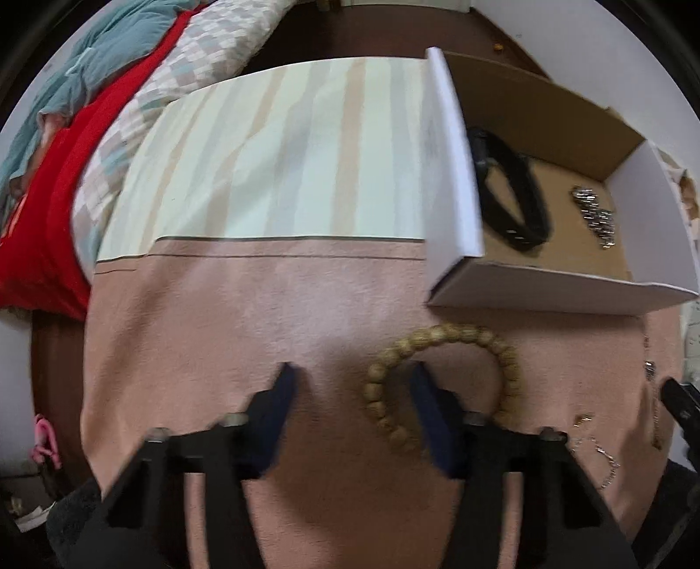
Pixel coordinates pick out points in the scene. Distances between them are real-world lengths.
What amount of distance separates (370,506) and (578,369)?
0.473ft

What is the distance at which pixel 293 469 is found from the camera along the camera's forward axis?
11.5cm

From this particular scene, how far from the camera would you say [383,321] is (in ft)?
0.432

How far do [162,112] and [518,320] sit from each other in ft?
1.286

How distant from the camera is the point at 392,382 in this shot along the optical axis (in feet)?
0.407

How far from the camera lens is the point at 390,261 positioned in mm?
139

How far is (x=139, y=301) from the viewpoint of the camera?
0.138 m

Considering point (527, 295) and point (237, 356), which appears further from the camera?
point (237, 356)

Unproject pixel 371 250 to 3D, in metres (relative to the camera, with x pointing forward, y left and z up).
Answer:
(0.142, -0.011, 0.018)

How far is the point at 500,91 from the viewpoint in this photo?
0.350 ft

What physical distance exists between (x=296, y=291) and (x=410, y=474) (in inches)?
4.47

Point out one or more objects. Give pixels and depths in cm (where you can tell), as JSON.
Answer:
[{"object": "black band", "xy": [513, 191]}, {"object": "wooden bead bracelet", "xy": [460, 335]}, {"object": "pink cloth", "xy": [218, 327], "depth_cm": 13.7}, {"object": "white cardboard box", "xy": [455, 174], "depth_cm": 7.2}, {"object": "silver chain", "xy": [592, 215]}]

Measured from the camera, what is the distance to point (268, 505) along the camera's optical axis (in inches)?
4.28

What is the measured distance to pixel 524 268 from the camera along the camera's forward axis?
0.063 m

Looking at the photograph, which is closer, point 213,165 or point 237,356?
point 237,356

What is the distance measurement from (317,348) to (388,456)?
6.7 centimetres

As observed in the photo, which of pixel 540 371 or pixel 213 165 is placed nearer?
pixel 540 371

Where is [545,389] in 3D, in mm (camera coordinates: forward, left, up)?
(112, -110, -57)
